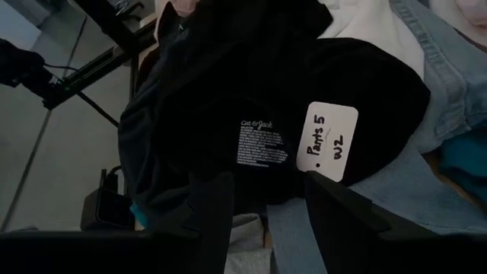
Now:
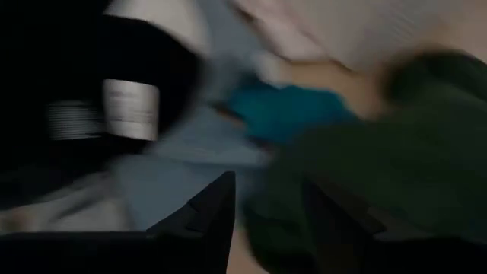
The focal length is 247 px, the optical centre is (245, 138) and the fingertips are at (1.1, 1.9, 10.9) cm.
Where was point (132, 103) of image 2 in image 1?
[320, 130]
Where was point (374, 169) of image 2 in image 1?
out of view
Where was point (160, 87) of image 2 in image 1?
[359, 108]
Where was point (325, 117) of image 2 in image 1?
out of view
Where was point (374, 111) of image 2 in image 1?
out of view
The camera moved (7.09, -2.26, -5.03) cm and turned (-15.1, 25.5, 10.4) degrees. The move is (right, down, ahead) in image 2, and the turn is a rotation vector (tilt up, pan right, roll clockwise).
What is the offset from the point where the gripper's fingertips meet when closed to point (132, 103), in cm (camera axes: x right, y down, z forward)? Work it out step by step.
In image 1: (320, 130)
Lens distortion: small
Without the rotation = (320, 130) rotated by (15.1, -25.5, -10.4) degrees = (200, 60)
Parallax in x = 200 - 132 = 68 px
Pixels from centre = 200 - 245 = -45 px
Depth = (focal length * move right - pixels from centre * move ahead) / parallax = (247 * 7.09 - (-45) * (-5.03)) / 68 = (1751.23 - 226.35) / 68 = 1524.88 / 68 = 22.4 cm
Right of the camera = (x - centre x) * depth / focal length = (132 - 245) * 22.4 / 247 = -10.2 cm
Down from the camera = (y - centre y) * depth / focal length = (103 - 138) * 22.4 / 247 = -3.2 cm
Offset = (right, down, depth) - fingertips = (-10.2, -3.2, 22.4) - (1.1, 1.9, 10.9) = (-11.3, -5.1, 11.5) cm
Between the fingers? no
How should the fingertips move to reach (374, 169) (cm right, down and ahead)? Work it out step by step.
In image 1: out of view, so can't triangulate
Depth: about 17.0 cm
Right of the camera = (x - centre x) * depth / focal length = (374 - 245) * 17.0 / 247 = 8.9 cm
Down from the camera = (y - centre y) * depth / focal length = (169 - 138) * 17.0 / 247 = 2.1 cm
Offset = (right, down, depth) - fingertips = (8.9, 2.1, 17.0) - (1.1, 1.9, 10.9) = (7.8, 0.2, 6.1) cm
Between the fingers? no
